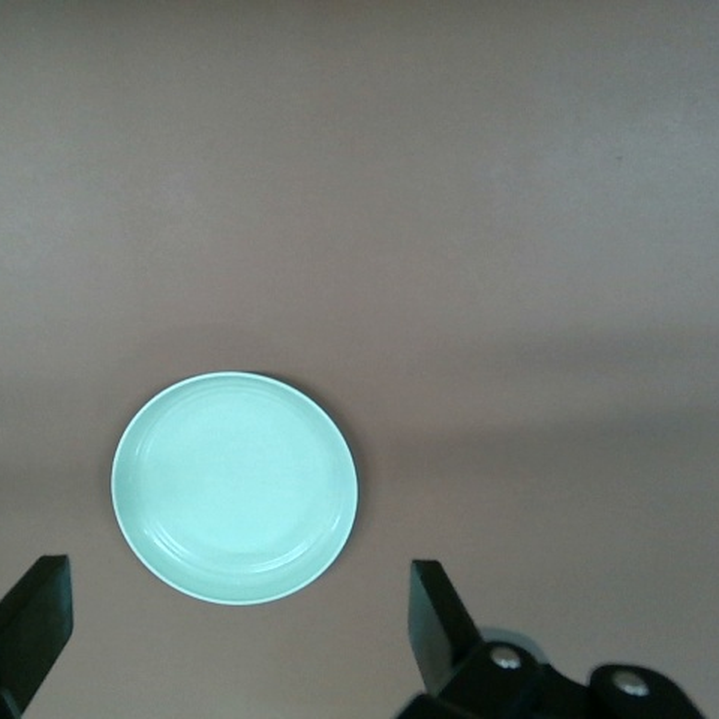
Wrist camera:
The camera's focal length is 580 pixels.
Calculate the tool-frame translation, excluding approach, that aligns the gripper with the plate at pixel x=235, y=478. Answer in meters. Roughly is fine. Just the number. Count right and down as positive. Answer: (-0.03, 0.07)
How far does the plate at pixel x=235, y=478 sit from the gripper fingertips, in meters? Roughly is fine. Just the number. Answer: 0.32
